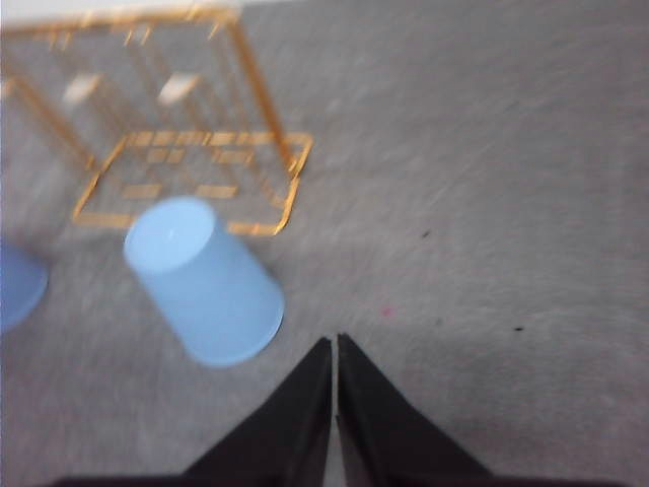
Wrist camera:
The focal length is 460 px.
> Give me the range from the camera to the spot at 498,138. (Unit: cm) Digits only.
42.8
> Which one's nearer, the spot at 287,128 or the spot at 116,298?
spot at 116,298
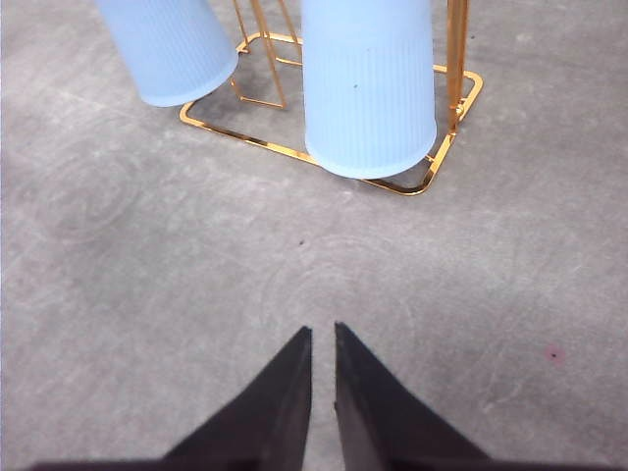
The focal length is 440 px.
> Give me the range from the camera to the spot at 547,232. (Unit: cm) Digits only.
26.9
> Which one's nearer, the spot at 564,353 or the spot at 308,259?
spot at 564,353
